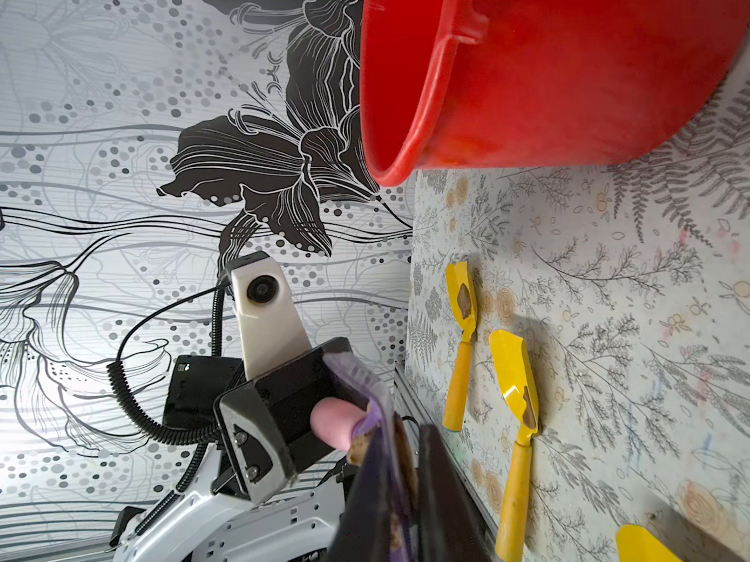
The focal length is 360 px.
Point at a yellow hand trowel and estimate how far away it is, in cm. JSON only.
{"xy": [459, 275], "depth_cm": 49.3}
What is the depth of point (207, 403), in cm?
29.6
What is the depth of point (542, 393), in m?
0.35
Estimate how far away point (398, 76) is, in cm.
30.6
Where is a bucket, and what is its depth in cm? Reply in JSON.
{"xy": [552, 34], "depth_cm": 15.5}
